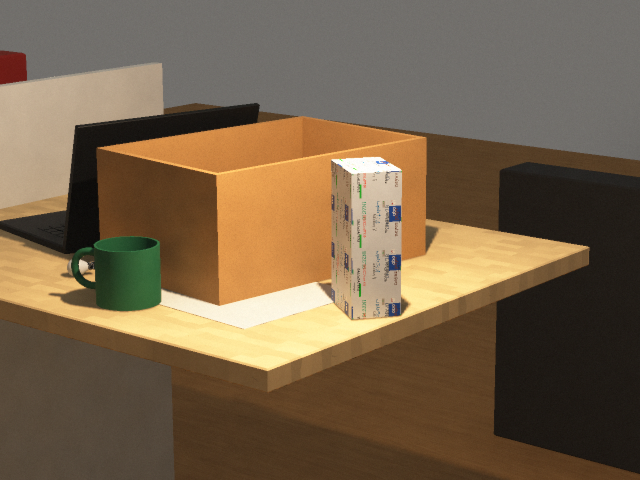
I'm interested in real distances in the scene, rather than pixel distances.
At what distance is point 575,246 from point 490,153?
4683 millimetres

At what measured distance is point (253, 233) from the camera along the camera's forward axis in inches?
78.79

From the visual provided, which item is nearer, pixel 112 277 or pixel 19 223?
pixel 112 277

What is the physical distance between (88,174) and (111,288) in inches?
11.76

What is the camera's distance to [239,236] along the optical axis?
6.515ft

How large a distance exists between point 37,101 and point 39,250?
15.28 inches

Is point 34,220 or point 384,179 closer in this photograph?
point 384,179

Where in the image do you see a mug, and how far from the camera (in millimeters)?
(123, 272), 1952 millimeters

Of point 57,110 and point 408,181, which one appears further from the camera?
point 57,110

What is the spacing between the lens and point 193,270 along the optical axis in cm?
201.1

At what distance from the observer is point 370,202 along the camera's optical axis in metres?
1.89

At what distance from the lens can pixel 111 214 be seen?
2128 mm

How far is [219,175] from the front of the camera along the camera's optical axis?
1.95m

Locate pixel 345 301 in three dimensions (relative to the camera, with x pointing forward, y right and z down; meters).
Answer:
(1.942, 0.032, 0.077)

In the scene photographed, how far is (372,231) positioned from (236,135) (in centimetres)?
44.8

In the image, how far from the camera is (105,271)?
195.9 centimetres

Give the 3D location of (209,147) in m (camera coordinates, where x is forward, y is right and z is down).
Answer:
(2.251, -0.160, -0.134)

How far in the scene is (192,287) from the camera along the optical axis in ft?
6.62
